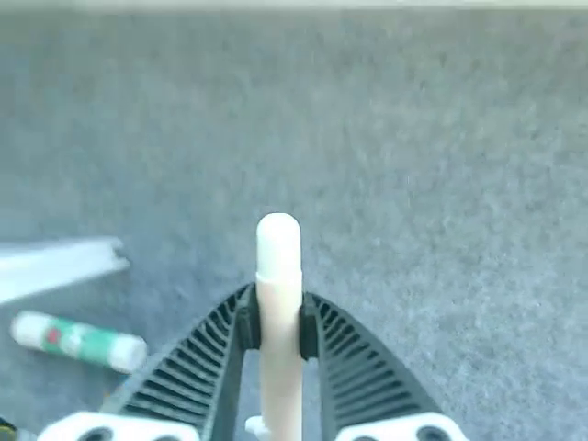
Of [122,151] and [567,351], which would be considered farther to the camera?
[122,151]

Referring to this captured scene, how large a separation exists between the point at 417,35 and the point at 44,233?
35.0 cm

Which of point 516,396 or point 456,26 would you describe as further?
point 456,26

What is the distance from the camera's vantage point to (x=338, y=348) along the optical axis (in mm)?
101

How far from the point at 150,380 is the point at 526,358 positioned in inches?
8.83

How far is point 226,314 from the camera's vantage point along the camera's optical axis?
0.377 feet

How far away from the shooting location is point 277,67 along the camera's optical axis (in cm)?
37.1

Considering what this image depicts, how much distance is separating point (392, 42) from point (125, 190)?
26.2cm

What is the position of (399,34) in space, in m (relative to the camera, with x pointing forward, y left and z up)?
(0.377, -0.085, 0.169)

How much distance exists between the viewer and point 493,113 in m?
0.324

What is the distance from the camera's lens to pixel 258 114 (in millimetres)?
347

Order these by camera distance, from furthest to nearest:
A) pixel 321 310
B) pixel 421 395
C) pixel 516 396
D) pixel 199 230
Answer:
pixel 199 230
pixel 516 396
pixel 321 310
pixel 421 395

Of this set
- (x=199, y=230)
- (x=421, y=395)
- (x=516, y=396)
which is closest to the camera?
(x=421, y=395)

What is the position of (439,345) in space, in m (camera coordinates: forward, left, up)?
(0.246, -0.079, -0.074)

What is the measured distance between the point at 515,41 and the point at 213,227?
0.301 metres

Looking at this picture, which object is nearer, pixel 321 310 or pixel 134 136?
pixel 321 310

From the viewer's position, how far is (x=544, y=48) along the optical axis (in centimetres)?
35.2

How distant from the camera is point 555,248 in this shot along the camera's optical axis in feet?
0.876

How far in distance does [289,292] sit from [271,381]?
3.1 cm

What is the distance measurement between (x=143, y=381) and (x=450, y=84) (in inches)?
13.08

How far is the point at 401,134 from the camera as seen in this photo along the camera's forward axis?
323 mm

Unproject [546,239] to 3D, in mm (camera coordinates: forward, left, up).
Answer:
(271, -156, -12)

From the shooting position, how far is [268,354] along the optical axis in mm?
124
